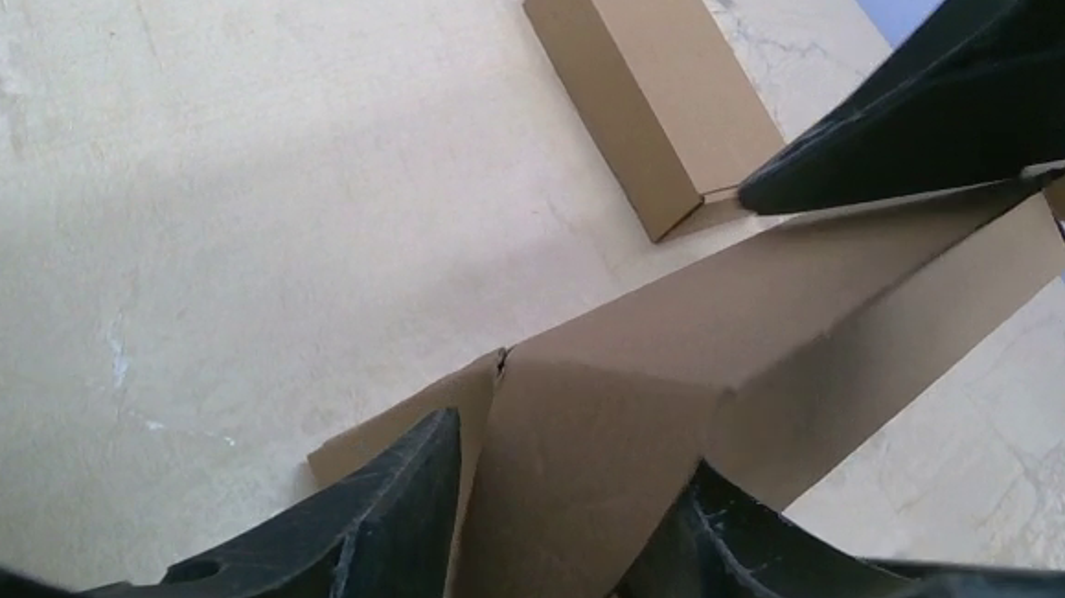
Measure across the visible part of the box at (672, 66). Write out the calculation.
Actual size ≈ 10.7 cm
Edges: (581, 119), (723, 37)
Size in the image = sqrt((723 - 581)^2 + (119 - 37)^2) = 164 px
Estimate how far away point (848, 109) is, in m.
0.150
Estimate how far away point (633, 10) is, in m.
0.424
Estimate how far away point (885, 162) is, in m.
0.161
